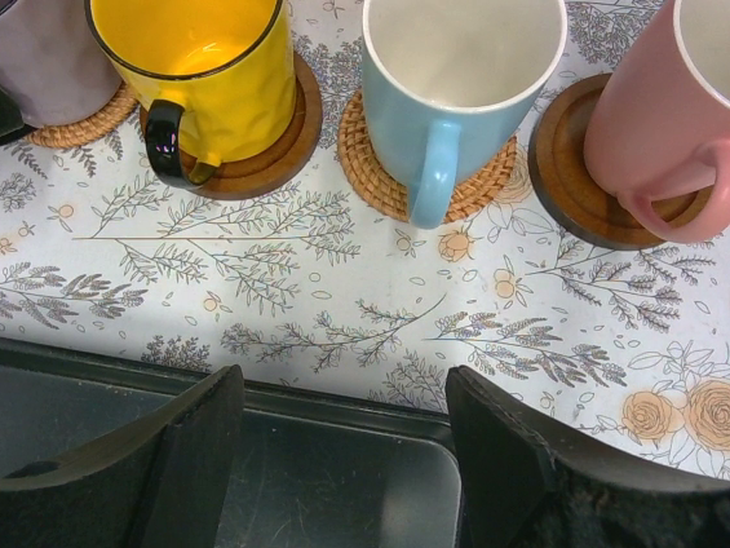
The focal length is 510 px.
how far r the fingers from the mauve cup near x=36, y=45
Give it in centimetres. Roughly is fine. 22 cm.
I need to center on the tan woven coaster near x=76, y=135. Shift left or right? Left.
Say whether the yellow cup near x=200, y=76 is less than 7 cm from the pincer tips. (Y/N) N.
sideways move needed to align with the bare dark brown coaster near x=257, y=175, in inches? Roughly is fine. Left 2 in.
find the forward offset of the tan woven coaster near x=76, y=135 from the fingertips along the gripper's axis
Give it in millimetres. 199 mm.
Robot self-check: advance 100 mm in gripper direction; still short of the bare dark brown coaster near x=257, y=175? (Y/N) Y.
